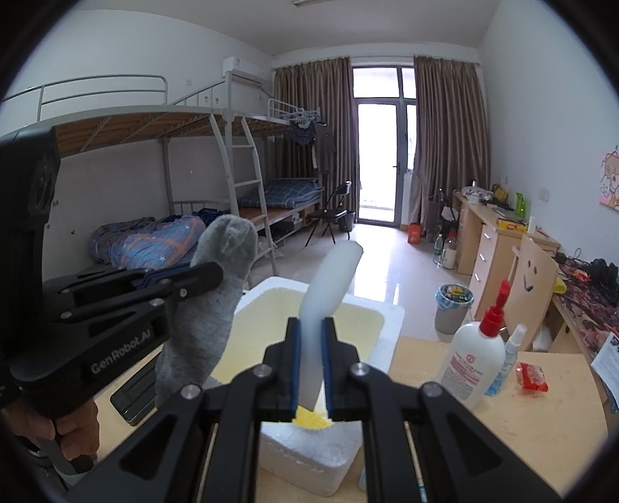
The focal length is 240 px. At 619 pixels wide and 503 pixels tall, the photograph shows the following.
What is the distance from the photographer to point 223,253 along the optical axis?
0.505 ft

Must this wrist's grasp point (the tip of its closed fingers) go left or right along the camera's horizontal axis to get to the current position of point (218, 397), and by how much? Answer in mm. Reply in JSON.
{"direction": "left", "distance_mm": 32}

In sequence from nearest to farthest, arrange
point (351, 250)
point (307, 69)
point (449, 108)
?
point (351, 250) < point (449, 108) < point (307, 69)

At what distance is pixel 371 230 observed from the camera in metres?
3.30

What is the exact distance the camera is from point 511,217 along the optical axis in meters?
1.39

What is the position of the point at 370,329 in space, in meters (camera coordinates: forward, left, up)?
(0.232, -0.062, -0.067)

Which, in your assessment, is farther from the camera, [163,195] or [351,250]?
[163,195]

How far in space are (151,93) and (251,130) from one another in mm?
1328

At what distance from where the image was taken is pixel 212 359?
0.454 feet

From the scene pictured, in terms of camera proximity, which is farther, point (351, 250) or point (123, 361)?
point (351, 250)

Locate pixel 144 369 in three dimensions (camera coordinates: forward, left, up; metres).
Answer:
(0.302, 0.282, -0.180)

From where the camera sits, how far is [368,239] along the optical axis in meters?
2.99

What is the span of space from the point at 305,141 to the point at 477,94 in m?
2.52

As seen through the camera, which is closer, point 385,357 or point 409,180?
point 385,357

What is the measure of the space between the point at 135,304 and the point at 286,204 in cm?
281.4

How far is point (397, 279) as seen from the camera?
6.748ft

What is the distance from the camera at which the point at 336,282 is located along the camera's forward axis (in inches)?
5.45

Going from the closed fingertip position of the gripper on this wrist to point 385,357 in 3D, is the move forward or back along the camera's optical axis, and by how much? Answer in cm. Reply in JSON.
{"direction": "forward", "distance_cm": 3.9}

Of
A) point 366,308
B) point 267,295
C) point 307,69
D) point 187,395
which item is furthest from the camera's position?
point 307,69

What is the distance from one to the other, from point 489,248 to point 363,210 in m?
2.48

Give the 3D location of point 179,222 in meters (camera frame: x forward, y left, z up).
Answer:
(1.384, 0.861, 0.274)

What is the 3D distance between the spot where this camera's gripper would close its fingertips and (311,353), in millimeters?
15

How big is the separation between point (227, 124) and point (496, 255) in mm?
2053

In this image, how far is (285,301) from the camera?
28.1cm

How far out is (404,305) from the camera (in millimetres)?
1697

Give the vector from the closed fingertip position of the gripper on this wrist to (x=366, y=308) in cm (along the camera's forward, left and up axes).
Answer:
(10.3, -5.5, -0.9)

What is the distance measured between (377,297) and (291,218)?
5.317 ft
